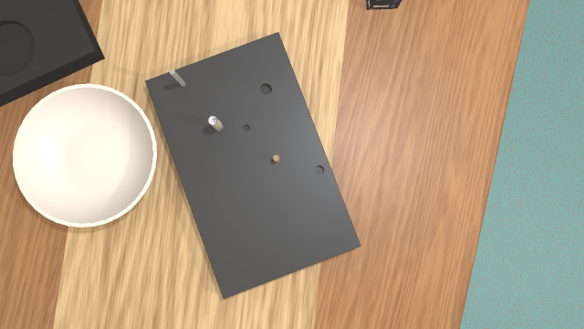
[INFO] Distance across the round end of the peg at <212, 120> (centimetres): 0.7
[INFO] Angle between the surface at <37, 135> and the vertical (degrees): 42
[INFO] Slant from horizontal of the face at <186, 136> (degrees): 0
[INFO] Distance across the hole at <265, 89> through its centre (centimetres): 1.0
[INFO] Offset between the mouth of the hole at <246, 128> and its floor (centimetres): 0.4
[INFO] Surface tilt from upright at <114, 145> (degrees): 90
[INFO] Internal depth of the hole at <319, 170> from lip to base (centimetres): 0.5
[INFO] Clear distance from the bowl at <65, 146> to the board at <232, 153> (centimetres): 0.9
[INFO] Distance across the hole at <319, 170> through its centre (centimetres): 0.8
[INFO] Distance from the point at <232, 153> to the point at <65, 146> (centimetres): 15.1
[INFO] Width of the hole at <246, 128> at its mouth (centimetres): 0.6
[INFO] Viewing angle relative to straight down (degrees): 4
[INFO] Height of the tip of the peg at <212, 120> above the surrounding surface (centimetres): 3.0
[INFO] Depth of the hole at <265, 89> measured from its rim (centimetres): 0.7
